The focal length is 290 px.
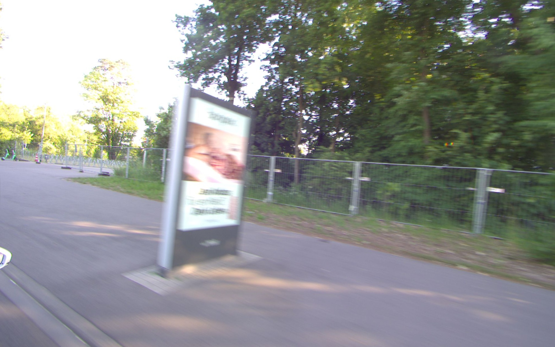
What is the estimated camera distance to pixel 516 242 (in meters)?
6.43

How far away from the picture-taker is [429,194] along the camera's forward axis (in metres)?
9.70

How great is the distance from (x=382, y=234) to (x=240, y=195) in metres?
4.61

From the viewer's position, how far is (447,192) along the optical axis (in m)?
9.60

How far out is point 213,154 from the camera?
409cm

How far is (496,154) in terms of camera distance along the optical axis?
939 cm

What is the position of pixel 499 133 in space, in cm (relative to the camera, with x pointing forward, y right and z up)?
(896, 693, 146)

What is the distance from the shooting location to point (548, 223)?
27.4ft

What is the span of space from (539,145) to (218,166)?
11.3 metres

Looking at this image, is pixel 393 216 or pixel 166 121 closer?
pixel 393 216

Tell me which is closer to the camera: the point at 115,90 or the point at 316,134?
the point at 316,134

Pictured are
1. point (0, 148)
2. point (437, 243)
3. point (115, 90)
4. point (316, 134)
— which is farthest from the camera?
point (115, 90)

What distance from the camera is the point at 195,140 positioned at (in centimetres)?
383

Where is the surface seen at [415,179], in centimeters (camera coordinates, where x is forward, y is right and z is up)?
(1027, 493, 6)

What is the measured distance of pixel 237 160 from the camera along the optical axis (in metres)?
4.58

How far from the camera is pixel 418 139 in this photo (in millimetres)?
10866

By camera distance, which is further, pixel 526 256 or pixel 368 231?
pixel 368 231

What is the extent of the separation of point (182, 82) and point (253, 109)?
1286 mm

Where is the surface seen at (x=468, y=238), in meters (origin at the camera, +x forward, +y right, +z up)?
(7.32, 4.87, -1.42)

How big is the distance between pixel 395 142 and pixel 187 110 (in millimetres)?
9947

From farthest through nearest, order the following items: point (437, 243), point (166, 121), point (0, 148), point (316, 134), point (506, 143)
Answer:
point (0, 148) > point (316, 134) > point (166, 121) > point (506, 143) > point (437, 243)

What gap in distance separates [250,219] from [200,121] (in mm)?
4725

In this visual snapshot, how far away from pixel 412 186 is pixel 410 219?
3.93 feet
